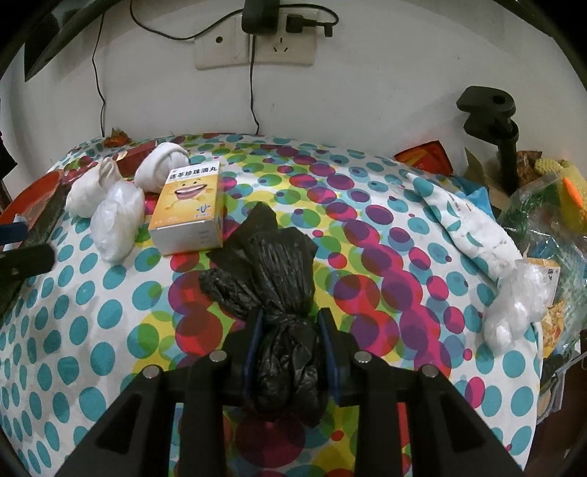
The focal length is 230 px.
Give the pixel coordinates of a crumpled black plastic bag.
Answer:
(272, 264)

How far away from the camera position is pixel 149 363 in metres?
0.106

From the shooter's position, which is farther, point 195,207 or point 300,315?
point 195,207

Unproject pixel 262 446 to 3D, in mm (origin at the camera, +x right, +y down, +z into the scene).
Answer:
(-14, 99, 83)

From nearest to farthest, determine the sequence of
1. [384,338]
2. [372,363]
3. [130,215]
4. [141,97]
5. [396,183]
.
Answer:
[372,363] < [384,338] < [130,215] < [396,183] < [141,97]

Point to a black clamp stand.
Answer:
(495, 128)

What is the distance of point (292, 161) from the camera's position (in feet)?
0.845

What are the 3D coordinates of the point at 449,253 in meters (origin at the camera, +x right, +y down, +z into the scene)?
(0.150, 0.000, 0.173)

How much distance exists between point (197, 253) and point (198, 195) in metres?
0.045

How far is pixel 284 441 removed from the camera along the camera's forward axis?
0.086 meters

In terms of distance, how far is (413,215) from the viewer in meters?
0.203

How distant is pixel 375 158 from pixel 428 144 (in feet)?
0.273

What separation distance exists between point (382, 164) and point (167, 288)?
28.9 cm

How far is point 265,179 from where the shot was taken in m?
0.230

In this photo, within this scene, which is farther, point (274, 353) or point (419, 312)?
point (419, 312)

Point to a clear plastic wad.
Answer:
(517, 305)

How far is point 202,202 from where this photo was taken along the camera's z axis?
15.4 cm

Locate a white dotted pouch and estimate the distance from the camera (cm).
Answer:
(466, 217), 17.7 cm

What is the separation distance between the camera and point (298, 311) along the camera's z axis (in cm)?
10.6

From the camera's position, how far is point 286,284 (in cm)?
11.2

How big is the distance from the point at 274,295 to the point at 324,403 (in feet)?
0.186
